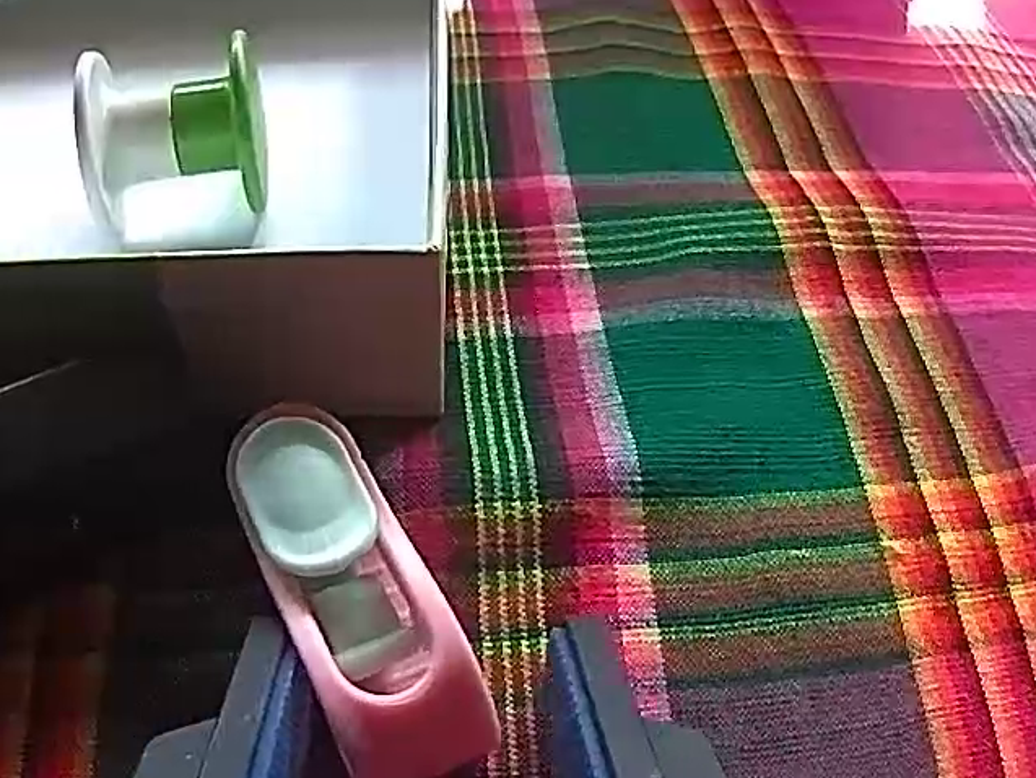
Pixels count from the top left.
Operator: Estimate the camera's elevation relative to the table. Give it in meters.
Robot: 0.124 metres
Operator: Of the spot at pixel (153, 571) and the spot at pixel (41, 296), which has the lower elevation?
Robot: the spot at pixel (153, 571)
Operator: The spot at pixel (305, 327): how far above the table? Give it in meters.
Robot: 0.022 metres
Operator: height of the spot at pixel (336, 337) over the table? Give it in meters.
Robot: 0.020 metres
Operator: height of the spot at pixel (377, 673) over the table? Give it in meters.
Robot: 0.019 metres
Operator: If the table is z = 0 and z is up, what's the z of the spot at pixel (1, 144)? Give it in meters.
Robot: 0.000 metres
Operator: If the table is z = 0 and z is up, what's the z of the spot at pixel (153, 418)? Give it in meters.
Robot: 0.026 metres
